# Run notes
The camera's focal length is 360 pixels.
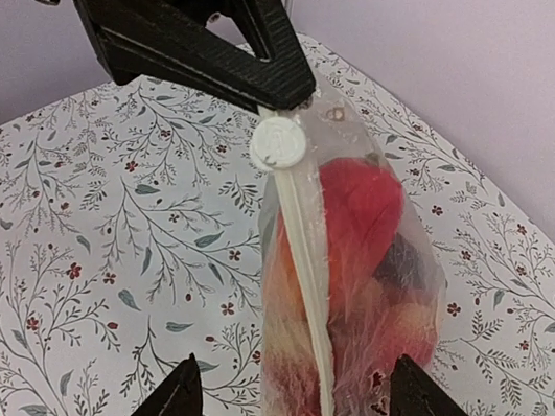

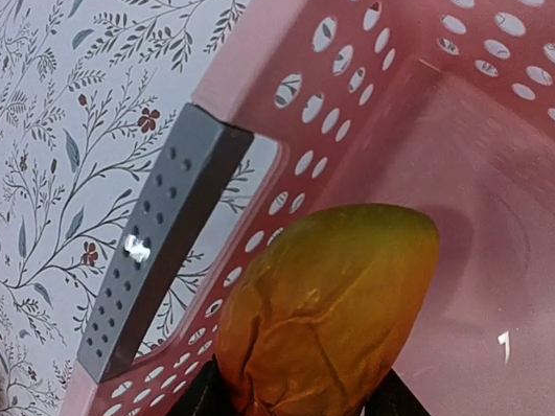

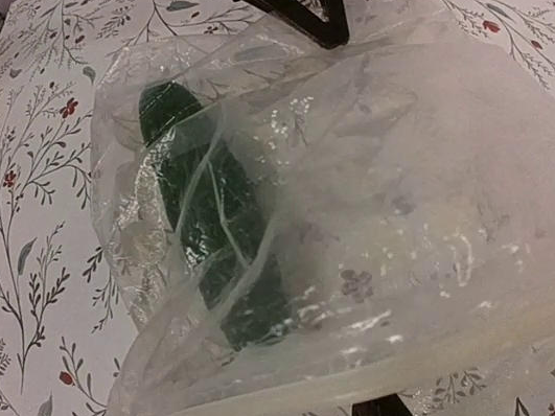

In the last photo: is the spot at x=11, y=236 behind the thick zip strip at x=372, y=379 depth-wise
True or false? true
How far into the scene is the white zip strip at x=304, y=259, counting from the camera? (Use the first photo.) About 100 mm.
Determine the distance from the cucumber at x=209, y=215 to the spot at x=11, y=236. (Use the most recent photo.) It comes to 165 mm.
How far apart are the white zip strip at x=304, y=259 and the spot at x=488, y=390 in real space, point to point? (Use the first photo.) About 345 mm.
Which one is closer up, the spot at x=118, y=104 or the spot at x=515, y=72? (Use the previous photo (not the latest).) The spot at x=515, y=72 is the nearer one.
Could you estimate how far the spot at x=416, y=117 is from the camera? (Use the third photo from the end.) Looks like 571 mm.
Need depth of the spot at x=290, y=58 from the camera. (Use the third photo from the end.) The spot at x=290, y=58 sits about 103 mm away.
